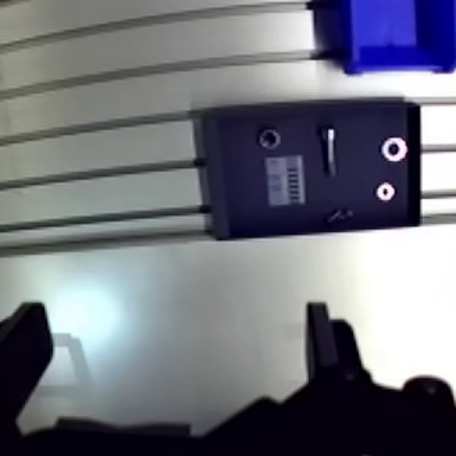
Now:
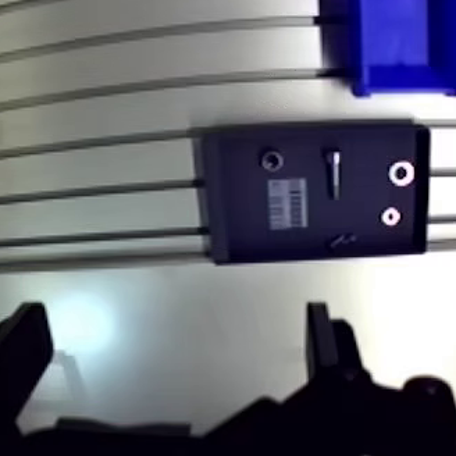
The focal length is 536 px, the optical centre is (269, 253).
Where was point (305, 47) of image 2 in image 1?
[298, 31]
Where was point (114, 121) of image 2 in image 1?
[118, 105]
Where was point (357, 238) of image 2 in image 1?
[354, 213]
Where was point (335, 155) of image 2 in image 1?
[330, 131]
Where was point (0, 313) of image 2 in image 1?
[7, 300]
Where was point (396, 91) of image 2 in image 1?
[387, 69]
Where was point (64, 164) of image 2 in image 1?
[70, 148]
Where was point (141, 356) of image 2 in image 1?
[145, 336]
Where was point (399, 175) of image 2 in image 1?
[392, 151]
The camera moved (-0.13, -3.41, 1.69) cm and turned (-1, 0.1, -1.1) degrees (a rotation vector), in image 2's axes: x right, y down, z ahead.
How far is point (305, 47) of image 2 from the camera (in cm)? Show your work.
Match in image 1: (298, 31)
Lens distortion: too large to triangulate
Estimated depth ≈ 46.3 cm
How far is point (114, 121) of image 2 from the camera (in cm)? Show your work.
Match in image 1: (118, 105)
Lens distortion: too large to triangulate
Estimated depth ≈ 48.9 cm
